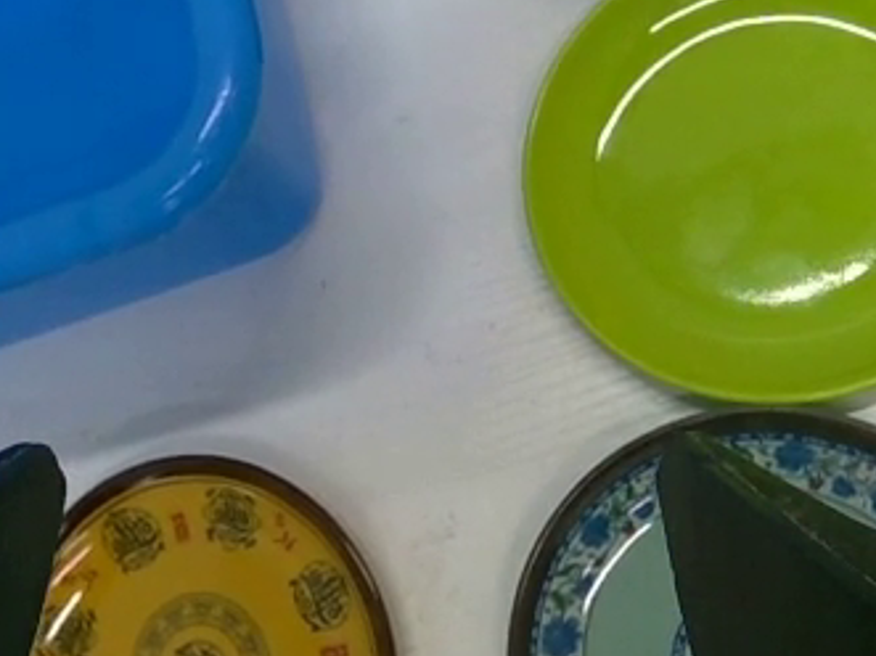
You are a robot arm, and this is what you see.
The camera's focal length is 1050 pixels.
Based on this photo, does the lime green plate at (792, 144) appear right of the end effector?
yep

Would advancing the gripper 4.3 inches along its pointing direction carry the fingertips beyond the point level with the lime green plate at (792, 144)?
nope

